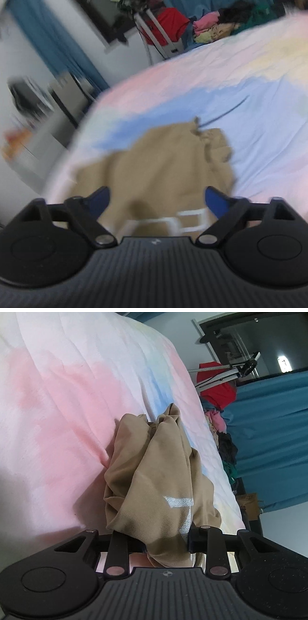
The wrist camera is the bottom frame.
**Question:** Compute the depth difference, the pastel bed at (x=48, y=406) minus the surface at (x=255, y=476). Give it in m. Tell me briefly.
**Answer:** Something like -1.673 meters.

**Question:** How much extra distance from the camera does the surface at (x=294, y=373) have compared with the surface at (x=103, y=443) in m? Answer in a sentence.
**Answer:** It's 0.924 meters deeper.

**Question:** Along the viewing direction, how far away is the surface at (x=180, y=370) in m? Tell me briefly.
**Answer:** Around 0.549 meters.

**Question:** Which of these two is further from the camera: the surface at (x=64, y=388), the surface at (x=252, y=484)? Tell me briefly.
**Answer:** Probably the surface at (x=252, y=484).

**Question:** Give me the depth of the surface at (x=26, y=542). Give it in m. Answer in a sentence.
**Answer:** That's 0.088 meters.

